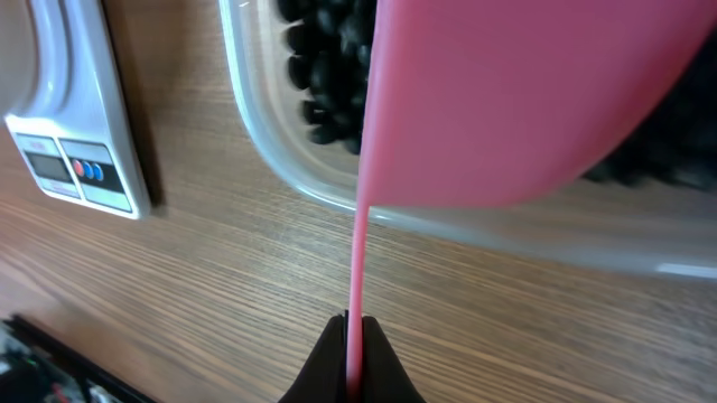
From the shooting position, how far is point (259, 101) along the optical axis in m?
0.114

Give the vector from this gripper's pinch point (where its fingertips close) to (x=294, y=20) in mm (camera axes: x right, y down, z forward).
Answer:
(-19, -92, 20)

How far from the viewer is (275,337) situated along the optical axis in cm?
26.9

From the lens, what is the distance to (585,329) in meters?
0.160

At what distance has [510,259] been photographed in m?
0.165

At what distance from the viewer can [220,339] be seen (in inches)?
12.08

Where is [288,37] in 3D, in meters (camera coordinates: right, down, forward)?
(-0.021, -0.052, 0.116)

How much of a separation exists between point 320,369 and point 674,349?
160 millimetres

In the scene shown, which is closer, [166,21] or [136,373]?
[166,21]

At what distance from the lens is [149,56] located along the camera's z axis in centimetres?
23.4

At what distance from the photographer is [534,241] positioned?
0.157 m

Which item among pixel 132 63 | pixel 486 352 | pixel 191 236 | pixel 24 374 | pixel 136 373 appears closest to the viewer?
pixel 486 352

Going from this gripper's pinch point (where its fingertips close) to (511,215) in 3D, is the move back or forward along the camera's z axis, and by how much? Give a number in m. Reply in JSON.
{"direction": "forward", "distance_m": 0.062}

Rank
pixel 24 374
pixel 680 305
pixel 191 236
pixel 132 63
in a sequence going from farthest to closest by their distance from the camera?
pixel 24 374
pixel 191 236
pixel 132 63
pixel 680 305

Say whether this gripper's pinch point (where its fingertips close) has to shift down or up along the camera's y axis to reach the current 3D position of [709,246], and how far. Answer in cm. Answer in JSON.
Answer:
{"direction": "up", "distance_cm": 1.8}

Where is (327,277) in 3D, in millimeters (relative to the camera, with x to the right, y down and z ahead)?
(-17, 47, 223)

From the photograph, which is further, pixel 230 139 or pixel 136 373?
pixel 136 373

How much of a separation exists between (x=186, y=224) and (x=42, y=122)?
0.140 meters

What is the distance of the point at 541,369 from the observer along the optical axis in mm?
176

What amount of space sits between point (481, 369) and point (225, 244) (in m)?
0.183

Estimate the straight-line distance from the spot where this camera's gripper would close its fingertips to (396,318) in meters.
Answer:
0.121

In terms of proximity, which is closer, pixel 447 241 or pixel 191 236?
pixel 447 241

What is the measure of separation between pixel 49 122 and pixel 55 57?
7.6cm

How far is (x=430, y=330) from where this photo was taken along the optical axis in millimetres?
200

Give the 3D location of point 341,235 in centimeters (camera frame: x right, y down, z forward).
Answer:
(-0.8, 2.0, 20.8)

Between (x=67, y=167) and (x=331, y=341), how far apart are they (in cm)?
31.9

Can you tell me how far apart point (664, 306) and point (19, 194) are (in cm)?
57.1
